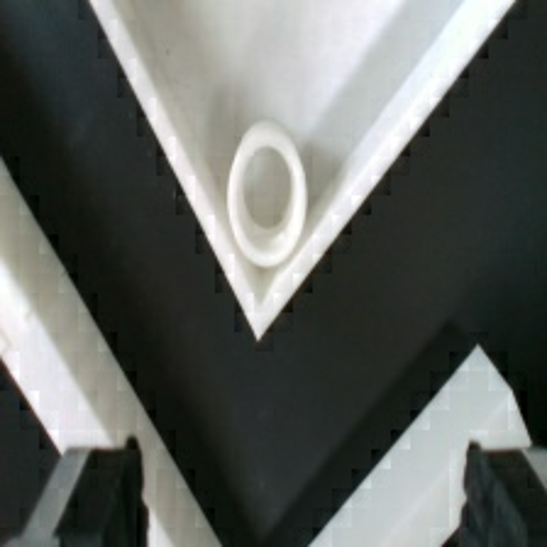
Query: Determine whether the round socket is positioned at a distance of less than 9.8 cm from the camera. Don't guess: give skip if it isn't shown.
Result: No.
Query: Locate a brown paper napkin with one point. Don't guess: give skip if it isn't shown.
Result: skip
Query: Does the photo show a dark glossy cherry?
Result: No.
